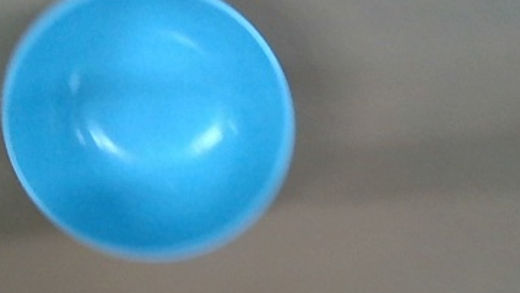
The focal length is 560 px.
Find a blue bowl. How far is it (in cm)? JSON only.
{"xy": [147, 108], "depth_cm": 30.2}
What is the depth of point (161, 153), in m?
0.309
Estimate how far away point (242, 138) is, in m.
0.296
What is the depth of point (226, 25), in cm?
25.8
